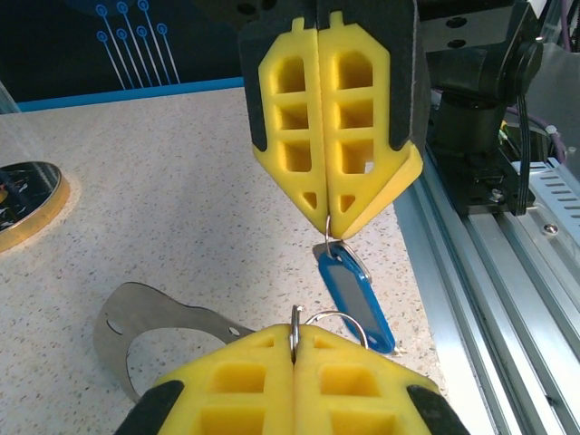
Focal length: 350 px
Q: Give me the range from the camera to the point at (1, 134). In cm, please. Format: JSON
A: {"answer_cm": 57.7}
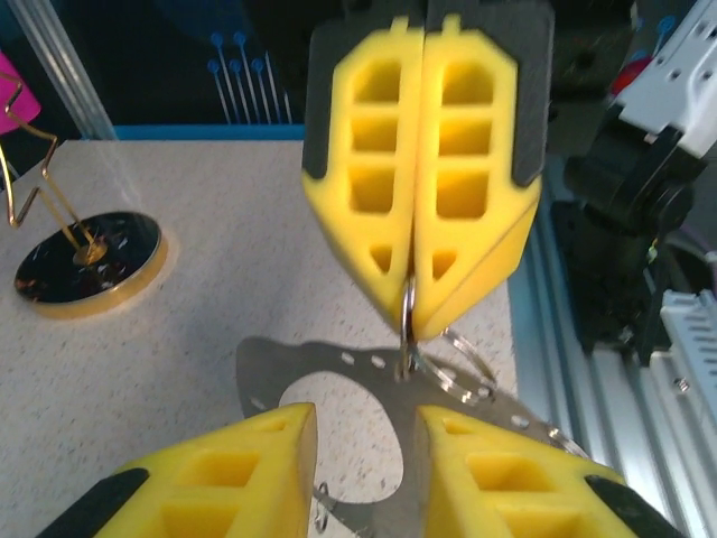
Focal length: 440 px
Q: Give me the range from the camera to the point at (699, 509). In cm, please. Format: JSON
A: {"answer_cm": 27.5}
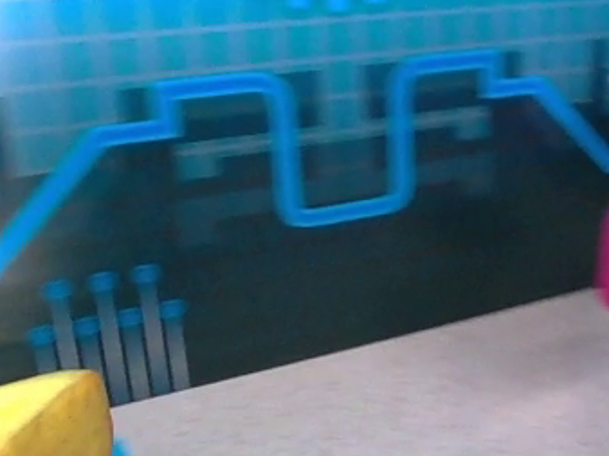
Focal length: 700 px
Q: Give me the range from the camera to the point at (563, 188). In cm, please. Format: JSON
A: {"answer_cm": 76.0}
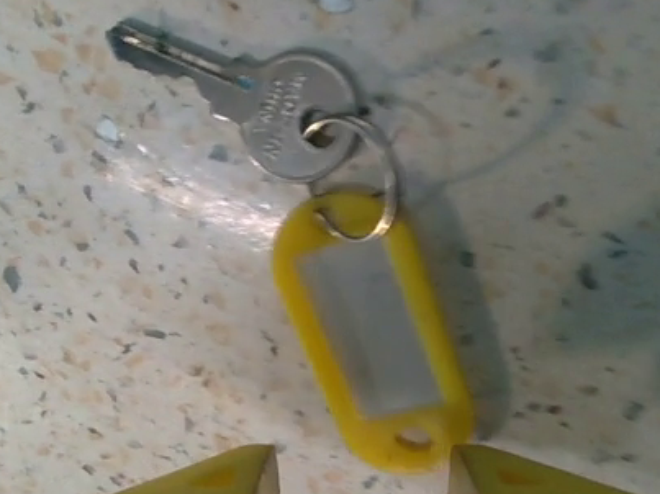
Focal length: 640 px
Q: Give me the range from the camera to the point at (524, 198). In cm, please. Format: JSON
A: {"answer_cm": 8.8}
